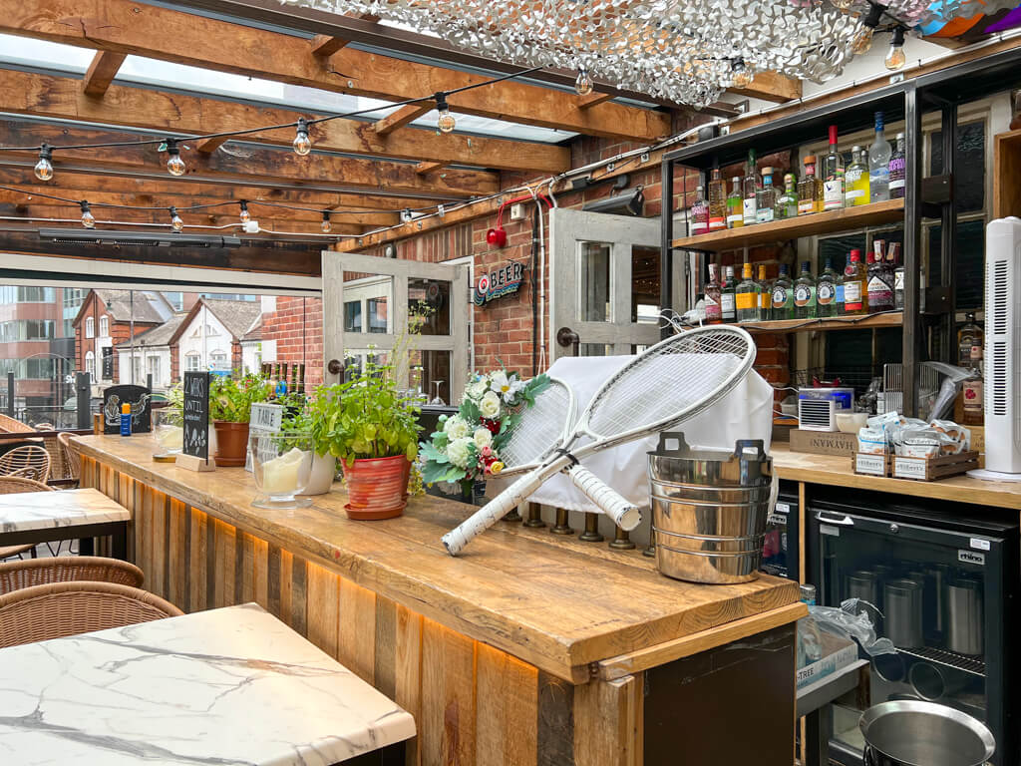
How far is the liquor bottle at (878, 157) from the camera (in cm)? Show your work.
Edges: (880, 111), (879, 201)
True span ≈ 30.3 cm
Span in pixels = √((880 - 879)² + (201 - 111)²) = 90 px
Focal length ≈ 760 px
Distance = focal length × true span / span in pixels = 760 × 30.3 / 90 = 255.9 cm
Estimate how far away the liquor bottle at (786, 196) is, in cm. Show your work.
Edges: (786, 173), (786, 218)
True span ≈ 16.7 cm
Span in pixels = 218 - 173 = 45 px
Distance = focal length × true span / span in pixels = 760 × 16.7 / 45 = 282.0 cm
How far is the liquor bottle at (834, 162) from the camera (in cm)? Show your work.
Edges: (832, 125), (832, 210)
True span ≈ 29.2 cm
Span in pixels = 210 - 125 = 85 px
Distance = focal length × true span / span in pixels = 760 × 29.2 / 85 = 261.1 cm
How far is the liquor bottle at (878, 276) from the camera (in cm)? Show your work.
Edges: (879, 240), (881, 311)
True span ≈ 23.6 cm
Span in pixels = √((881 - 879)² + (311 - 240)²) = 71 px
Distance = focal length × true span / span in pixels = 760 × 23.6 / 71 = 252.6 cm
